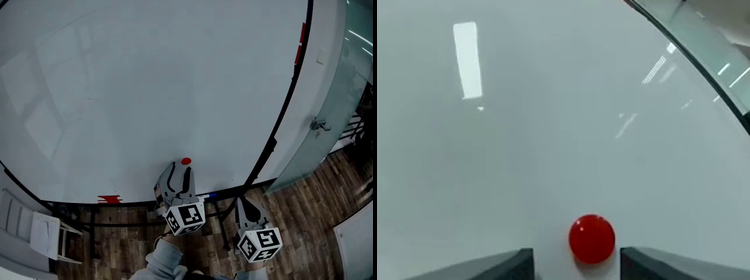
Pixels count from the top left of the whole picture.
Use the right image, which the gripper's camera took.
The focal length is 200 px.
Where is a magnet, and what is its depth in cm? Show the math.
Position in the image: (592, 240)
Opposite edges: (591, 215), (591, 263)
Span in pixels = 263 - 215 = 48 px
Physical span ≈ 3.0 cm
Distance from the camera = focal length * physical span / span in pixels = 200 * 3.0 / 48 = 12.5 cm
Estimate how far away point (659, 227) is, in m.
0.14
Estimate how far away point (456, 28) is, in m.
0.18
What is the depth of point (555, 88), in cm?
17.6
